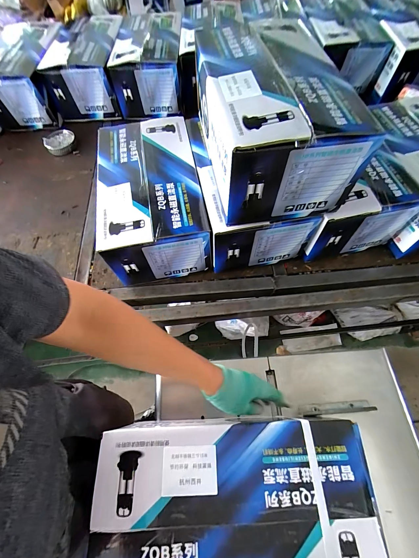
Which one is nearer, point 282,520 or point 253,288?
point 282,520

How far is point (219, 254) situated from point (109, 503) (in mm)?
474

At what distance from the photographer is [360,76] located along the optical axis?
3.214ft

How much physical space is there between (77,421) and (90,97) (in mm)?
959

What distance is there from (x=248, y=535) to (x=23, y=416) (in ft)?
1.07

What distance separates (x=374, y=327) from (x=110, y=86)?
4.651 feet

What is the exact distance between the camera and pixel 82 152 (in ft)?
2.76

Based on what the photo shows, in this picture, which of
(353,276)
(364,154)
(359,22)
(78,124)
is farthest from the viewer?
(359,22)

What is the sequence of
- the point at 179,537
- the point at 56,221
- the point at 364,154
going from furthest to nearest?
the point at 56,221
the point at 364,154
the point at 179,537

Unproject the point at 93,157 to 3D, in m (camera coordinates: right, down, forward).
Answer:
(-0.377, -0.396, 0.820)

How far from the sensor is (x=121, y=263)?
557 millimetres

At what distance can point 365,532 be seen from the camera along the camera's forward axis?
333mm

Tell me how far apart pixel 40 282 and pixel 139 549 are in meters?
0.37

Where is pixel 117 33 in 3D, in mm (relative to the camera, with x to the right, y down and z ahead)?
(-338, -901, 927)

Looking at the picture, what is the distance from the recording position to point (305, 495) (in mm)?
353

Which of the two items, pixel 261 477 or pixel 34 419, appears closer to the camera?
pixel 34 419

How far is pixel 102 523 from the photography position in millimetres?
344

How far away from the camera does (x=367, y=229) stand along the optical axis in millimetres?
582

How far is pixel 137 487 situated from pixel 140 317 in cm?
24.0

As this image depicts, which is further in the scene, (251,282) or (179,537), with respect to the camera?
(251,282)

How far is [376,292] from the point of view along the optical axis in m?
0.62

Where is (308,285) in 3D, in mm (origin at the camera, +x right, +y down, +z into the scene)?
(257, 16, 655)

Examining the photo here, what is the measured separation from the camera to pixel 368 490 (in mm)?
355
